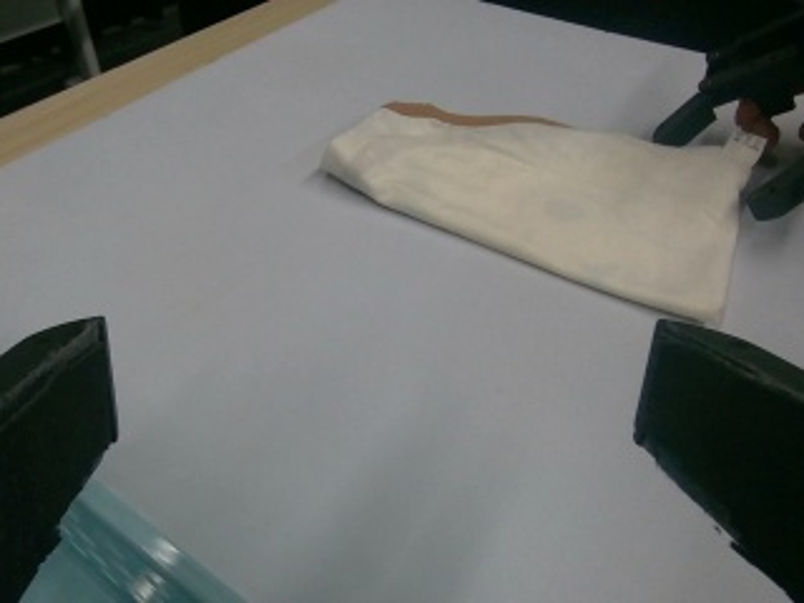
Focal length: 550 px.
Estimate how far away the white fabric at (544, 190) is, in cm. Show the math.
True size ≈ 23.4 cm
Edge pixels: (332, 143), (734, 233)
Apparent size = sqrt((734 - 332)^2 + (233 - 143)^2) = 412 px
Distance from the camera = focal length * true size / apparent size = 550 * 23.4 / 412 = 31.2 cm
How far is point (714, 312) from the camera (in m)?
0.262
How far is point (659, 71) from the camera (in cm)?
46.7
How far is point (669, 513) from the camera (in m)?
0.207
